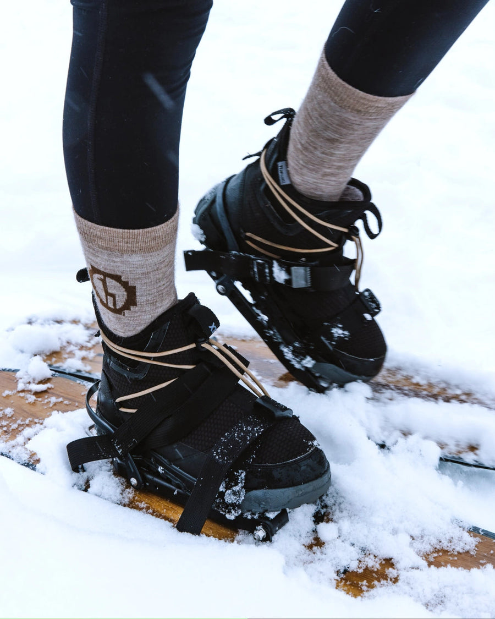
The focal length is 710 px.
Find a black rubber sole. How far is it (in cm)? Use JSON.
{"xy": [184, 483], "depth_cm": 68.1}
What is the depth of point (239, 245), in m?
0.840
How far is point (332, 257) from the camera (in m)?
0.802
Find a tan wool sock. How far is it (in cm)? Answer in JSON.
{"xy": [334, 133], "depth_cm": 73.3}
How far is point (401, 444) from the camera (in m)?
0.762
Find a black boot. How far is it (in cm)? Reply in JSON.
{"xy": [293, 266], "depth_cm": 80.3}
